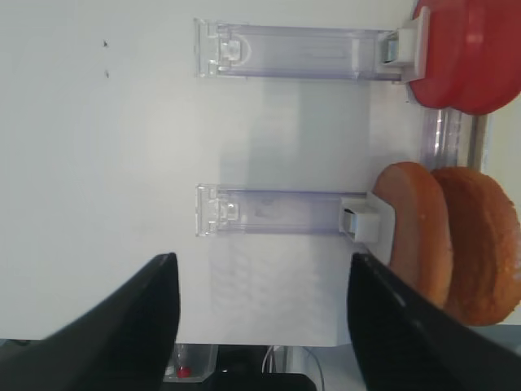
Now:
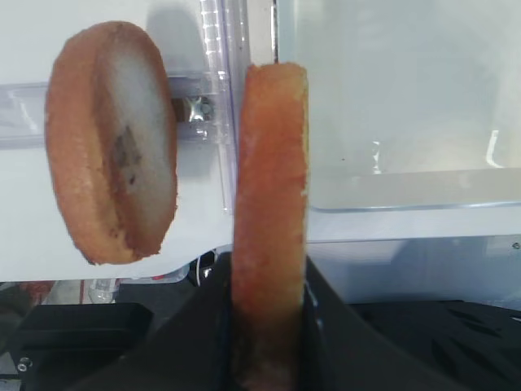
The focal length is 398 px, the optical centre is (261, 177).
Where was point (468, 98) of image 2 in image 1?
out of view
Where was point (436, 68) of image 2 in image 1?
out of view
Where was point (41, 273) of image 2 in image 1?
[244, 338]
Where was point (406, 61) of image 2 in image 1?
out of view
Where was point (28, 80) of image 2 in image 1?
[290, 187]
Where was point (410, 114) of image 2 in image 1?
out of view
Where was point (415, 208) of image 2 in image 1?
out of view
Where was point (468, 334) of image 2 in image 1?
out of view
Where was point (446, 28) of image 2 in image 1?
out of view
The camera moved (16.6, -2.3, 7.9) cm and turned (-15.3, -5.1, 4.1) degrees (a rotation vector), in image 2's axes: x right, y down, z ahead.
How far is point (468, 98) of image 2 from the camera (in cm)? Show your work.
Match in image 1: out of view, so can't triangulate
Depth ≈ 20.6 cm
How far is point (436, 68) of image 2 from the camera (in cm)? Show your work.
Match in image 1: out of view, so can't triangulate
Depth ≈ 20.0 cm
